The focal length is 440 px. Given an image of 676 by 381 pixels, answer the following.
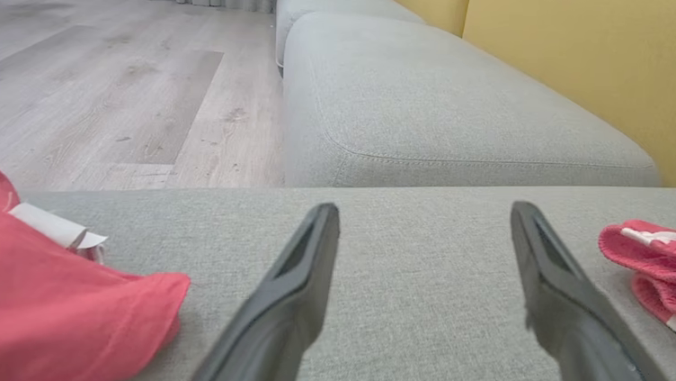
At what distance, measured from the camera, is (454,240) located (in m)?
0.30

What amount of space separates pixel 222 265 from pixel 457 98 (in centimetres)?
50.5

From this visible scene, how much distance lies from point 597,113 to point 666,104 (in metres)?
0.16

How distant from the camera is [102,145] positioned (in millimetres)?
1227

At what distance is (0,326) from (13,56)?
2022 mm

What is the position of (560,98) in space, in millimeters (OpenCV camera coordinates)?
(434, -181, 799)

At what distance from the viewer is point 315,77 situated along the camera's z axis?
795 mm

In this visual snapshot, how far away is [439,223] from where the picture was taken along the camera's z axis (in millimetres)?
324

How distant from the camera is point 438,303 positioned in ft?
0.79

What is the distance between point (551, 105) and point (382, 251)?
59.2cm

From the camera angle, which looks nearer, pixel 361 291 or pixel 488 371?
pixel 488 371

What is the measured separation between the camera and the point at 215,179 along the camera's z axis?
3.638 feet

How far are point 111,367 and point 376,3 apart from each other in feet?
6.28

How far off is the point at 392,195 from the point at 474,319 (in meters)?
0.15

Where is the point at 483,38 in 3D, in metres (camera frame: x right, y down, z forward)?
(0.465, -0.493, 1.354)

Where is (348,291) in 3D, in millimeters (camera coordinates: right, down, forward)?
(6, 56, 248)

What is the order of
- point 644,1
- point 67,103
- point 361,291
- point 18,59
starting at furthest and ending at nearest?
1. point 18,59
2. point 67,103
3. point 644,1
4. point 361,291

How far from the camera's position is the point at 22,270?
0.600ft

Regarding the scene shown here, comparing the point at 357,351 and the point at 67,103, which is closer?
the point at 357,351

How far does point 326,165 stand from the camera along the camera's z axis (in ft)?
1.85

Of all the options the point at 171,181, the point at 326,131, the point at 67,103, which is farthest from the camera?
the point at 67,103

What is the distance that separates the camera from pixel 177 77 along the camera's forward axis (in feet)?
5.86

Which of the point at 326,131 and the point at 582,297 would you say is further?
the point at 326,131
